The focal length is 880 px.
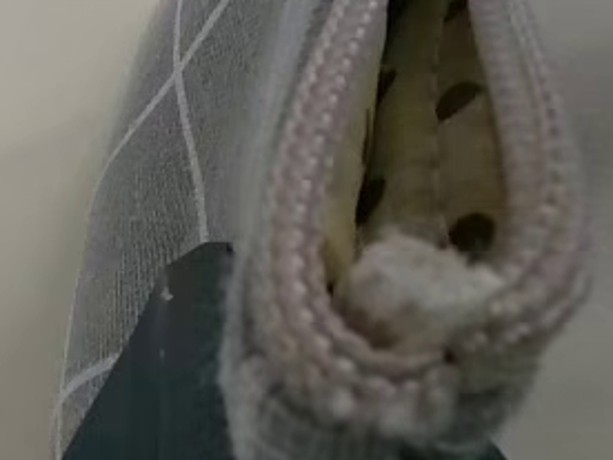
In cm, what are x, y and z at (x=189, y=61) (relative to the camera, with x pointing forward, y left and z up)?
(13.4, 1.8, 2.6)

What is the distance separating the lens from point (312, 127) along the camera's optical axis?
2.76 inches

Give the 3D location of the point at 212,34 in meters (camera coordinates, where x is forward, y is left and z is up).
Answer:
(0.128, 0.014, 0.029)

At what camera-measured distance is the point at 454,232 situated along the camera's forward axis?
0.221 feet

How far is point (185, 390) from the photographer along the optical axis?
0.066 meters

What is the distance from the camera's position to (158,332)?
0.236ft

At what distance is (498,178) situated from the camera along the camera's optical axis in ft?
0.223

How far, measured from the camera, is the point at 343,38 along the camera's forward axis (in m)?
0.077

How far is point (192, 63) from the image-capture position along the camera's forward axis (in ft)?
0.434

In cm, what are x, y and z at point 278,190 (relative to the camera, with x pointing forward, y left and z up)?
(6.6, 0.2, 0.3)

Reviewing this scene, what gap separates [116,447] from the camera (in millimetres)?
63

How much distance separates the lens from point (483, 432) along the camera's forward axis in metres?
0.062
